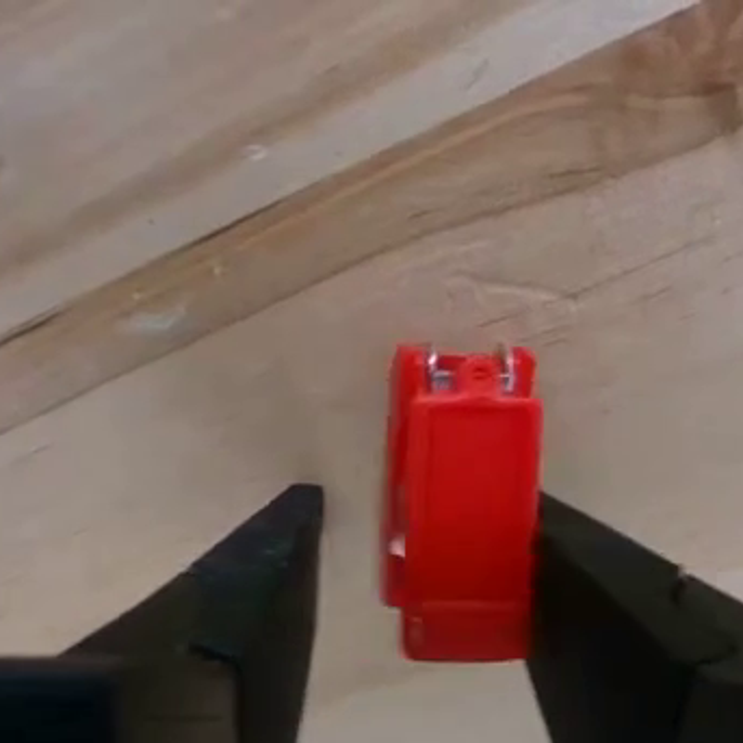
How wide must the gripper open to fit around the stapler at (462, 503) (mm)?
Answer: 18 millimeters
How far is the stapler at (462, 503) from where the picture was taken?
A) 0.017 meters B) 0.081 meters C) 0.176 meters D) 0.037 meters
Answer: B
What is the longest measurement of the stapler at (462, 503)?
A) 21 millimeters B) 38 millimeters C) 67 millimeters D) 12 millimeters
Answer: B
